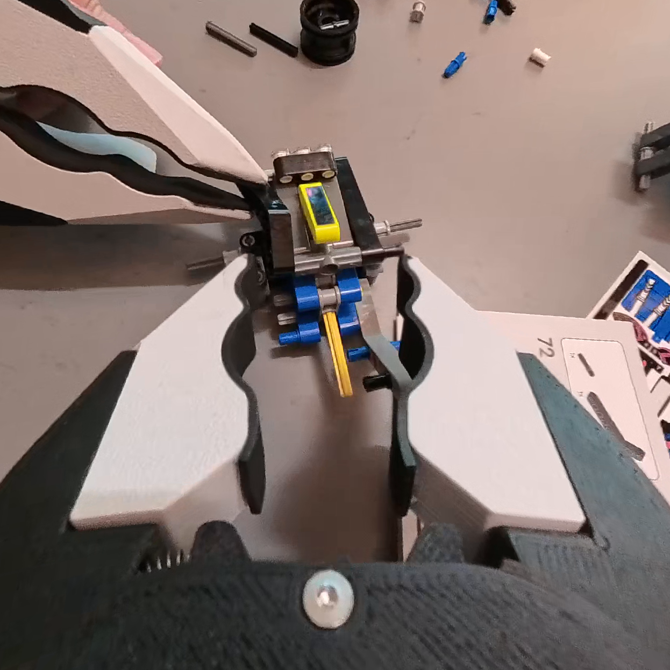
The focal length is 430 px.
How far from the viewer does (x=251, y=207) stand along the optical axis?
6.08 inches

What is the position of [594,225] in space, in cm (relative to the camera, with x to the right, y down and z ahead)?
(12.6, -5.4, 20.7)

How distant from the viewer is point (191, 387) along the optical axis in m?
0.08

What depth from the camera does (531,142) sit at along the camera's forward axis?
21.8cm

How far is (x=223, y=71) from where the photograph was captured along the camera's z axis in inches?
8.59

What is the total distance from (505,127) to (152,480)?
23.2 centimetres

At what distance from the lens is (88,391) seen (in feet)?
0.27

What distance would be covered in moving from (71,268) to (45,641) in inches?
6.82

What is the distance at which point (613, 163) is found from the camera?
0.22 m

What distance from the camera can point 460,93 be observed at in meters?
0.22

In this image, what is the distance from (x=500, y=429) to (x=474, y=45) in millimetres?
244

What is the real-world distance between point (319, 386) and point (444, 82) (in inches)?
6.98

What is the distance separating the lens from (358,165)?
209 mm

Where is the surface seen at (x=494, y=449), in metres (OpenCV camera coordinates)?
(0.026, 0.018, 0.074)

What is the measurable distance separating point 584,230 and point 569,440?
0.17m

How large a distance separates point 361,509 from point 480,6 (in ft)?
0.92

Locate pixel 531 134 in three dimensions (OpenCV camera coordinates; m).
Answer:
(0.103, -0.106, 0.219)

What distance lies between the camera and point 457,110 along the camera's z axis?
0.22 metres
